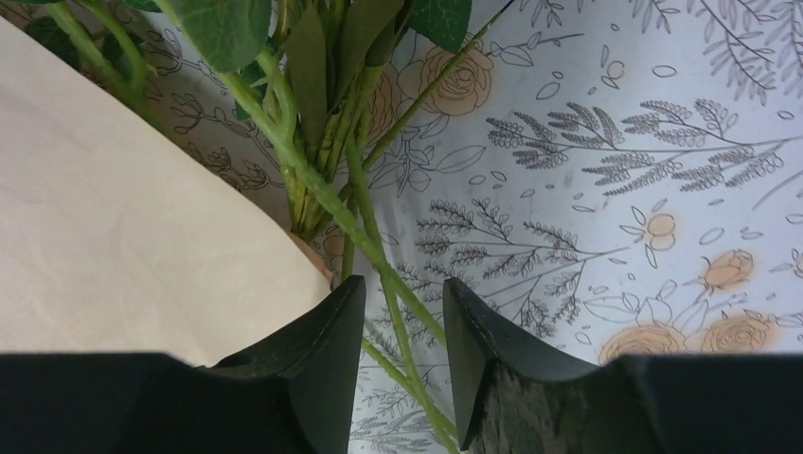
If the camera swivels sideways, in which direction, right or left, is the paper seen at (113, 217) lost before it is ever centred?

right

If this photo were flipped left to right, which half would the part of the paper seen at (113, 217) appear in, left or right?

right

